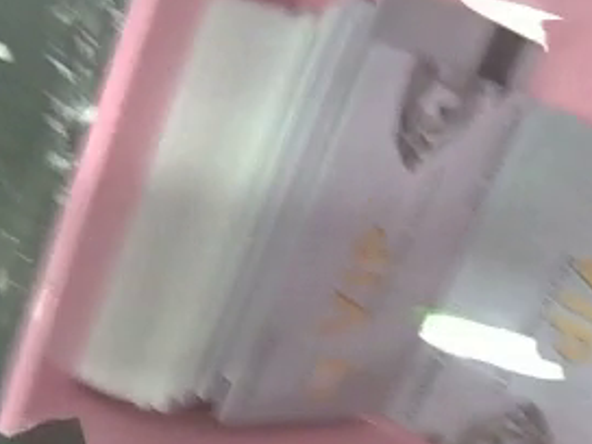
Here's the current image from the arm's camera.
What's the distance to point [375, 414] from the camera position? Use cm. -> Depth: 23.2 cm.
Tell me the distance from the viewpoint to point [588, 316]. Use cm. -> Maybe 21.6 cm.
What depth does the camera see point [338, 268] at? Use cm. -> Around 19.8 cm.
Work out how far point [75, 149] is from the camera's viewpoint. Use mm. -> Depth: 249 mm.
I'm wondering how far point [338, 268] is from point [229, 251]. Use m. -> They're about 0.025 m apart.
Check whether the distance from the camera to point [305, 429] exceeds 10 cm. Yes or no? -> Yes
